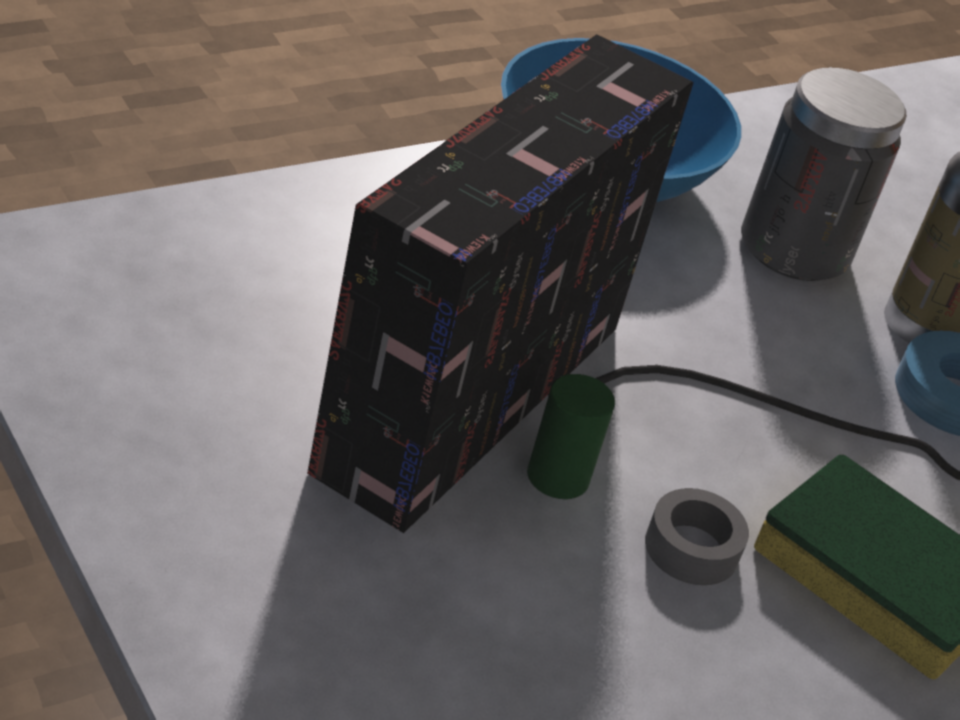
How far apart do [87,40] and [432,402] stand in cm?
212.8

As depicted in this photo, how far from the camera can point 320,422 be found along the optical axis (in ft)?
2.849

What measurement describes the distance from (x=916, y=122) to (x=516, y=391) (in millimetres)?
494

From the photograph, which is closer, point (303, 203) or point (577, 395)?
point (577, 395)

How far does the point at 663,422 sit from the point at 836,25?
97.93 inches

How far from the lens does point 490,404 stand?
892 millimetres

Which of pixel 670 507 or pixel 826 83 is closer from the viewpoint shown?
pixel 670 507

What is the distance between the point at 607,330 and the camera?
3.321 feet

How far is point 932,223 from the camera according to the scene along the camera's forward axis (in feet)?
3.391

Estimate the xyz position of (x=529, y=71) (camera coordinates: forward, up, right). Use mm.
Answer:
(1151, 185, 32)

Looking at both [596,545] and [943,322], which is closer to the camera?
[596,545]

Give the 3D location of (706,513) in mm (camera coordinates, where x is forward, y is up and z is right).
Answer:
(910, -78, 115)

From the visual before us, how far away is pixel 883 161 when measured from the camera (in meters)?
1.044

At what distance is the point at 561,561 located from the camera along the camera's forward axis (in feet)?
2.893

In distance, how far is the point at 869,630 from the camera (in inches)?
34.68

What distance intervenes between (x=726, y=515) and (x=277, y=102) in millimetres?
1975

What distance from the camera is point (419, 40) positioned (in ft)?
9.799
